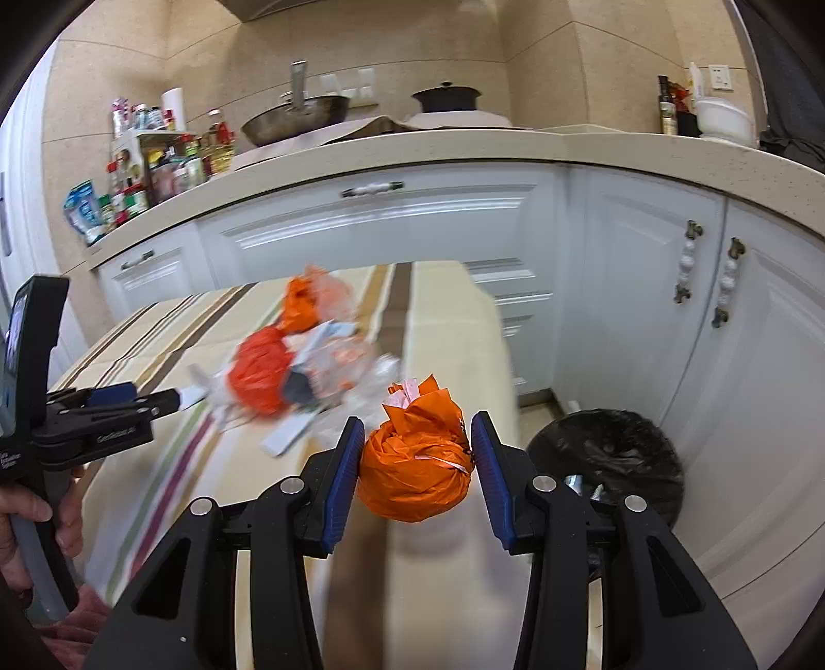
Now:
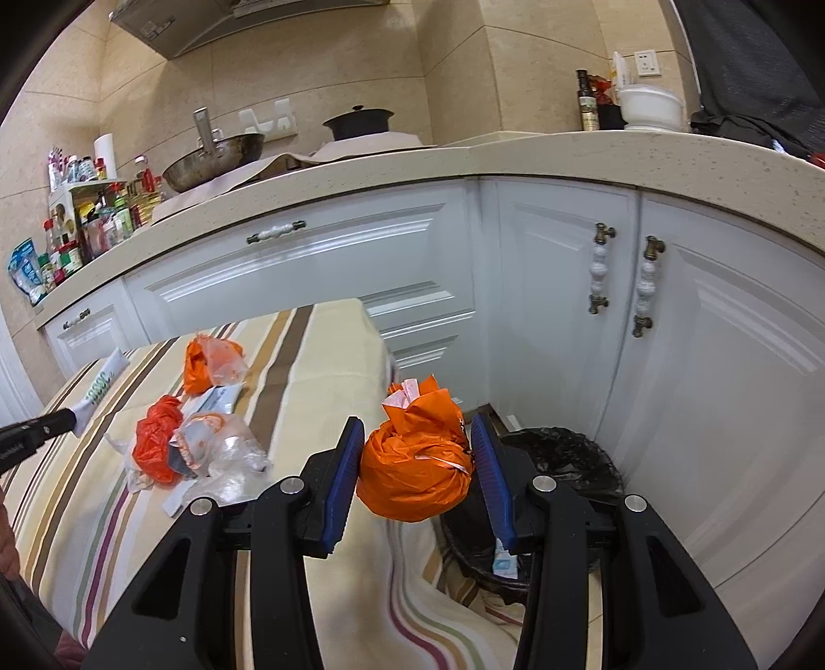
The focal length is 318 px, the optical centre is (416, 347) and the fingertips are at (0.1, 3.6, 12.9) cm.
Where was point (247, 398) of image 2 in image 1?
[362, 337]
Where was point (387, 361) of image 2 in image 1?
[499, 320]
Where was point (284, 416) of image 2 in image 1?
[411, 356]
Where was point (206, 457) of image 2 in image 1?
[341, 384]
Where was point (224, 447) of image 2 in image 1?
[376, 370]
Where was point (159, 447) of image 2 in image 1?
[265, 372]
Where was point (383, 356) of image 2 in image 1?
[498, 314]
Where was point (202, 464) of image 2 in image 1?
[336, 391]
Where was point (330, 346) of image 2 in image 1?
[445, 297]
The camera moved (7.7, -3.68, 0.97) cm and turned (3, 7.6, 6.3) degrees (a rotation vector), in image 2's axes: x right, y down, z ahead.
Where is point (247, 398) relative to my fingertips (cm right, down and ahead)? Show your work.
Match in image 1: (362, 337)
Lens distortion: too large to triangulate
Estimated depth ≈ 28.4 cm
Right of the camera ≈ -17.0 cm
Down from the camera ≈ 5.2 cm
From the fingertips = (right, down, depth) - fingertips = (-17.0, 5.2, 28.4) - (0.1, 3.6, 12.9) = (-17.1, 1.6, 15.5) cm
Between the fingers? no
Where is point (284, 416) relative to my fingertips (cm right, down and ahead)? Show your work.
Match in image 1: (411, 356)
Lens distortion: too large to triangulate
Estimated depth ≈ 25.6 cm
Right of the camera ≈ -11.6 cm
Down from the camera ≈ 6.1 cm
From the fingertips = (right, down, depth) - fingertips = (-11.6, 6.1, 25.6) - (0.1, 3.6, 12.9) = (-11.7, 2.5, 12.7) cm
Between the fingers? no
